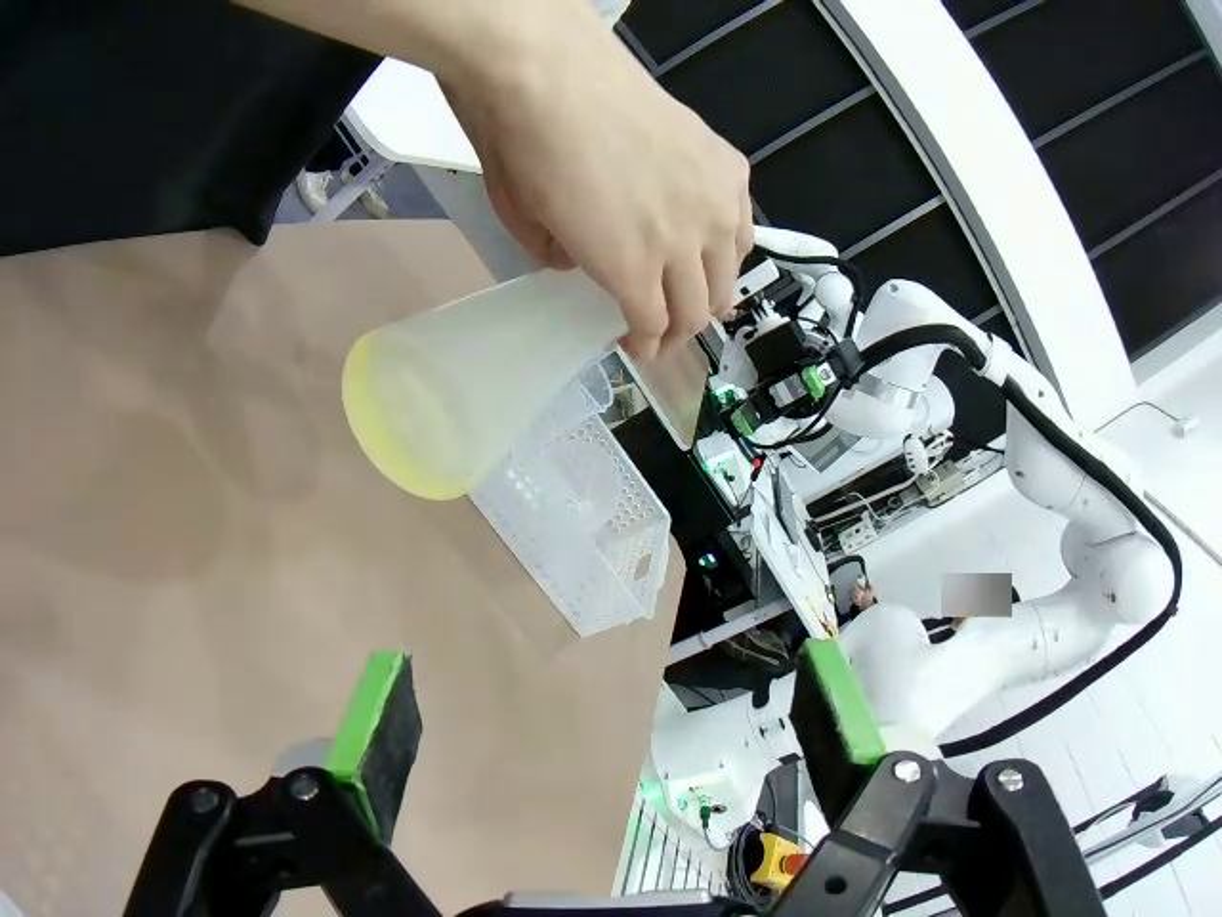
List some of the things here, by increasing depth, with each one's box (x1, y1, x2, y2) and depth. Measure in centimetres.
- white plastic basket: [472, 367, 670, 636], 76.3 cm
- yellow device: [750, 833, 810, 892], 89.6 cm
- white table: [311, 59, 481, 222], 94.1 cm
- white table: [668, 460, 836, 665], 216.5 cm
- white table: [1100, 384, 1222, 564], 299.6 cm

